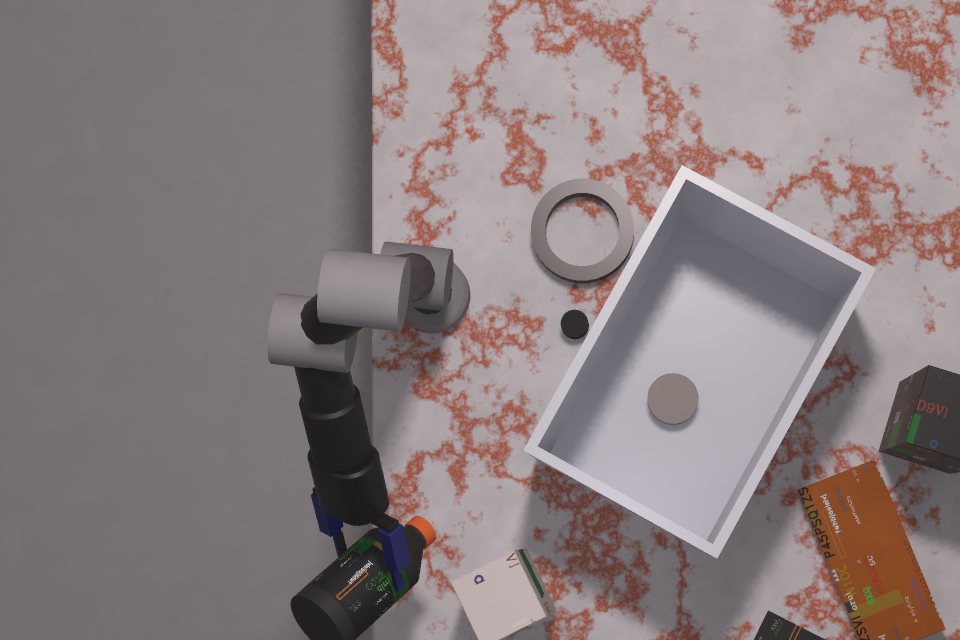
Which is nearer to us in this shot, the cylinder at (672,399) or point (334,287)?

Point (334,287).

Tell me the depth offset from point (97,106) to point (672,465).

-0.76 meters.

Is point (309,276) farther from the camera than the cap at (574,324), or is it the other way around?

Point (309,276).

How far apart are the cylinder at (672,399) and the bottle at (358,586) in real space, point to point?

0.40 meters.

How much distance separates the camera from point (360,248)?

2.69 meters.

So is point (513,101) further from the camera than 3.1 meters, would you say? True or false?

False.

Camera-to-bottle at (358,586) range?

1.76 meters.

